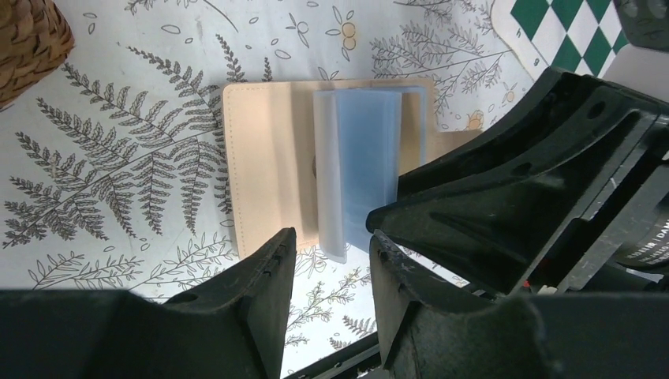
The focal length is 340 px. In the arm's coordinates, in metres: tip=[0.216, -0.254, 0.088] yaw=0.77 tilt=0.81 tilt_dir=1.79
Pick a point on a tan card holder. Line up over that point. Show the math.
Tan card holder: at (268, 108)
Spot straight below the gripper: (276, 201)
Offset right in the picture: about -0.003 m
Offset up in the picture: about 0.056 m
Picture right, in the arm's axes = (cos(yaw), sin(yaw)) = (cos(0.77), sin(0.77)) = (0.718, 0.696)
Picture up, in the arm's axes = (-sin(yaw), cos(yaw)) = (-0.696, 0.718)
Move = offset right * picture right + offset up * picture up = -0.003 * (0.718, 0.696) + 0.056 * (-0.696, 0.718) = (-0.041, 0.038) m
Goal = tip + move = (0.216, -0.254) + (-0.041, 0.038) = (0.175, -0.216) m
Distance to move = sqrt((-0.041)^2 + 0.038^2) = 0.056 m
Lined up already (within 0.02 m)? 0.056 >= 0.02, so no
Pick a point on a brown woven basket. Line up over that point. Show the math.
Brown woven basket: at (35, 33)
Spot straight below the gripper: (276, 201)
Offset right in the picture: about -0.097 m
Offset up in the picture: about 0.079 m
Picture right, in the arm's axes = (cos(yaw), sin(yaw)) = (cos(0.77), sin(0.77)) = (0.718, 0.696)
Picture up, in the arm's axes = (-sin(yaw), cos(yaw)) = (-0.696, 0.718)
Move = offset right * picture right + offset up * picture up = -0.097 * (0.718, 0.696) + 0.079 * (-0.696, 0.718) = (-0.125, -0.011) m
Goal = tip + move = (0.216, -0.254) + (-0.125, -0.011) = (0.091, -0.265) m
Distance to move = sqrt((-0.125)^2 + (-0.011)^2) = 0.125 m
Lined up already (within 0.02 m)? 0.125 >= 0.02, so no
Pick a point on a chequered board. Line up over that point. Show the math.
Chequered board: at (569, 28)
Spot straight below the gripper: (276, 201)
Offset right in the picture: about 0.290 m
Offset up in the picture: about 0.135 m
Picture right, in the arm's axes = (cos(yaw), sin(yaw)) = (cos(0.77), sin(0.77)) = (0.718, 0.696)
Picture up, in the arm's axes = (-sin(yaw), cos(yaw)) = (-0.696, 0.718)
Move = offset right * picture right + offset up * picture up = 0.290 * (0.718, 0.696) + 0.135 * (-0.696, 0.718) = (0.114, 0.299) m
Goal = tip + move = (0.216, -0.254) + (0.114, 0.299) = (0.330, 0.045) m
Distance to move = sqrt(0.114^2 + 0.299^2) = 0.320 m
Lined up already (within 0.02 m)? 0.320 >= 0.02, so no
